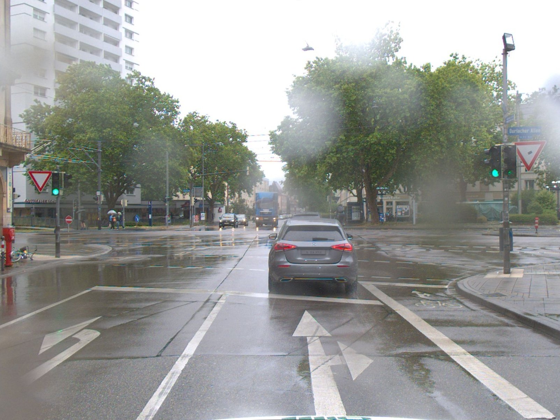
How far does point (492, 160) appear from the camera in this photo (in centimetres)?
1450

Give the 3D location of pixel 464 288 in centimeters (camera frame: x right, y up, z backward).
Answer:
(367, -148, -1113)

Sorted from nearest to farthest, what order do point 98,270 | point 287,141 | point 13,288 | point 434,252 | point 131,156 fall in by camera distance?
point 13,288 < point 434,252 < point 98,270 < point 287,141 < point 131,156

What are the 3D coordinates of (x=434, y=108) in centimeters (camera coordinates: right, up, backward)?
(1474, 917, -5326)

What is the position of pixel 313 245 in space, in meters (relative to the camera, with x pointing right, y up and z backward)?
(0.61, -0.62, -10.46)

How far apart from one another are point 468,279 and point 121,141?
6382 centimetres

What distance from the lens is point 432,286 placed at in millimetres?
12255

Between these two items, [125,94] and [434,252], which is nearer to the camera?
[434,252]

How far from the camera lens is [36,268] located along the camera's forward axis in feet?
57.9

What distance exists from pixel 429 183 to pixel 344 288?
57370mm

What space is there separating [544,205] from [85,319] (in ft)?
185

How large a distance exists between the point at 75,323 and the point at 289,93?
65.6 metres

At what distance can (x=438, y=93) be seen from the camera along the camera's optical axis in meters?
56.2

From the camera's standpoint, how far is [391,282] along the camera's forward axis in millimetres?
10253

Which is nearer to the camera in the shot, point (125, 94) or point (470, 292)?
point (470, 292)

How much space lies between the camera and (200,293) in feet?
37.3

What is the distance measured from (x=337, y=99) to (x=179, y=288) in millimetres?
45018

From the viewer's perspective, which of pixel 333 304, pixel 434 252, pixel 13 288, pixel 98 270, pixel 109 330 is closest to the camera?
pixel 109 330

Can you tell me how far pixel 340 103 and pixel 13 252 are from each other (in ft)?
136

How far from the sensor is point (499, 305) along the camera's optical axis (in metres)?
8.88

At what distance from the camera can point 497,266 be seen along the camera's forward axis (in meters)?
16.4

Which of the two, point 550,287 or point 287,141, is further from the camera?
point 287,141

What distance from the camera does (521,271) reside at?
48.4 feet
